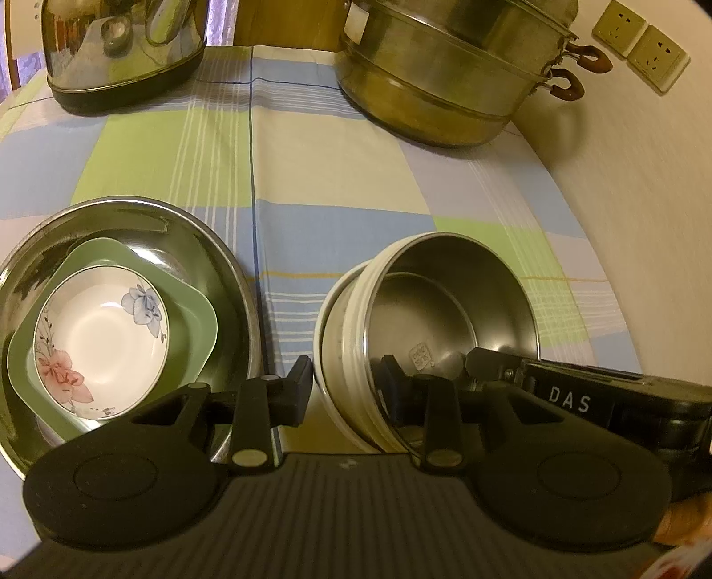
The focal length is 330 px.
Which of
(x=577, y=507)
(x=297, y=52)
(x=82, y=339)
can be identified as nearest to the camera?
(x=577, y=507)

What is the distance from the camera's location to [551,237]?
1.212 ft

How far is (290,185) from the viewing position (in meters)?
0.287

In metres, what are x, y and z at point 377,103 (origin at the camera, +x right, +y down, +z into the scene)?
(0.034, -0.205, 0.341)

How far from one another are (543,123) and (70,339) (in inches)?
27.06

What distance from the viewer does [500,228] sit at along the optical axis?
342mm

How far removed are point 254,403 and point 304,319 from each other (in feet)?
0.481

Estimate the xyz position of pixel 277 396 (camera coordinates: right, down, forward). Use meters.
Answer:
(-0.022, 0.036, 0.098)

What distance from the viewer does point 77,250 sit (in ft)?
0.590

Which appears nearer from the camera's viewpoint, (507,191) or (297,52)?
(507,191)

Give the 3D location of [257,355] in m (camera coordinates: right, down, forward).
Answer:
(-0.051, 0.041, 0.181)

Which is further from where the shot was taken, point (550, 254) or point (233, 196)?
point (550, 254)

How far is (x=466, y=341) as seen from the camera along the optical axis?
191 millimetres

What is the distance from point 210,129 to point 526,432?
355 millimetres

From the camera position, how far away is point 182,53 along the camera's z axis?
0.281m

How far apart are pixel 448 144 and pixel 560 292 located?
0.222 m

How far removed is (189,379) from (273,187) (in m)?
0.177

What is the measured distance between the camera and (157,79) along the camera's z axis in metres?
0.276

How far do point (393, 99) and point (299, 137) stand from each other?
0.373ft

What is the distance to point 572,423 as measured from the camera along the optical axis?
62 mm

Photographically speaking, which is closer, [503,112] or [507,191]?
[503,112]

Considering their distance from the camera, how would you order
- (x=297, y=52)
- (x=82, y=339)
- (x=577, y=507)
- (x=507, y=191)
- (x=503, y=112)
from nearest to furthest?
(x=577, y=507)
(x=82, y=339)
(x=503, y=112)
(x=507, y=191)
(x=297, y=52)

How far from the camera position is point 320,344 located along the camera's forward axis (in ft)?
0.460
